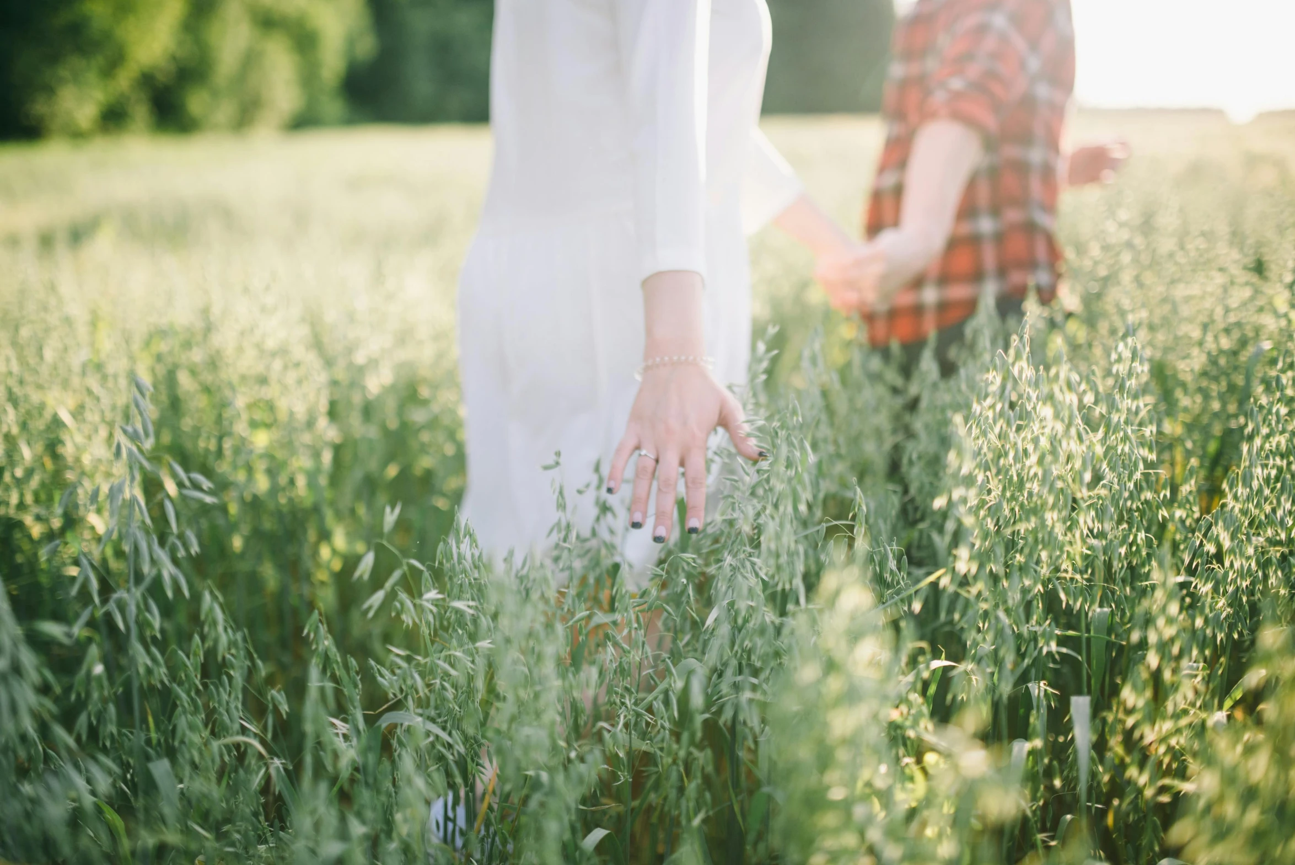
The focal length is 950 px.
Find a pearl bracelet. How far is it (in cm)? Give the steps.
Pixel: (673, 363)
Endpoints: (635, 370), (714, 359)
Span in the image = sqrt((714 - 635)**2 + (370 - 359)**2) = 80 px
Physical span ~ 7.0 cm
Distance = focal length * physical span / span in the image = 950 * 7.0 / 80 = 83.1 cm
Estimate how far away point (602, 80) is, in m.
0.93
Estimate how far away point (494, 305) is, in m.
1.01
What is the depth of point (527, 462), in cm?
103.3
